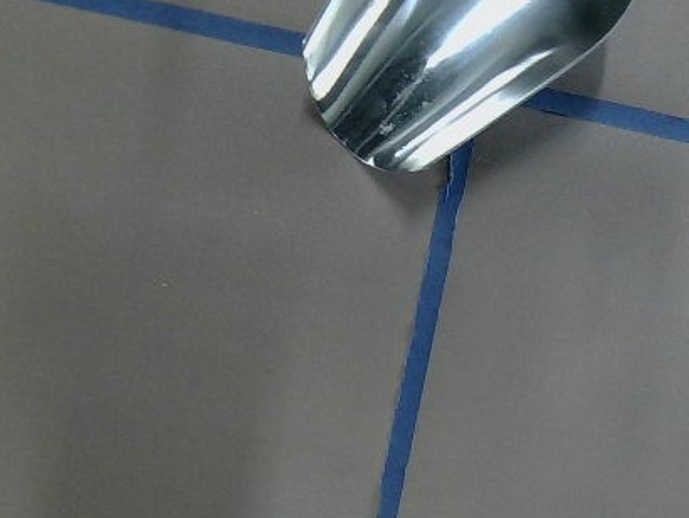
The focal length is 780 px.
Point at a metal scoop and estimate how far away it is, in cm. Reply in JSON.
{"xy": [432, 41], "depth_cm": 30.8}
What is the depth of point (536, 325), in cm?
34.4
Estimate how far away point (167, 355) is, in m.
0.336
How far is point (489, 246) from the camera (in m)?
0.340
